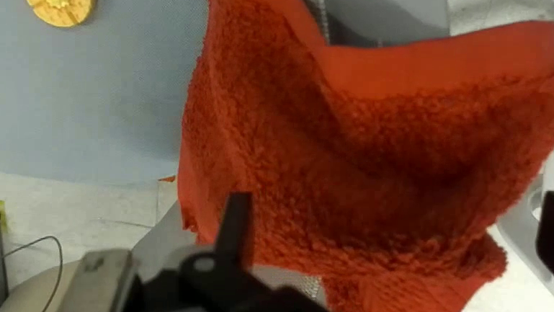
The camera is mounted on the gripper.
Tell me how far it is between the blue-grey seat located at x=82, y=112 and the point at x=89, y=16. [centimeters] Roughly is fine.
~12 centimeters.
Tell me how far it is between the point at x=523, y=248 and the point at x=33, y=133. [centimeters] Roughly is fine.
~64 centimeters.
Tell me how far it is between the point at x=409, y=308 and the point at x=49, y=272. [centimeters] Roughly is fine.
~135 centimeters.
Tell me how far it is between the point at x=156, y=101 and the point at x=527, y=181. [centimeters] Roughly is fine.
~58 centimeters.
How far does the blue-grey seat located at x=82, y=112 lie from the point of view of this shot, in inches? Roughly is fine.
~27 inches.
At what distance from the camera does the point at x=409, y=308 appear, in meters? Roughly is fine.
~0.20 meters.
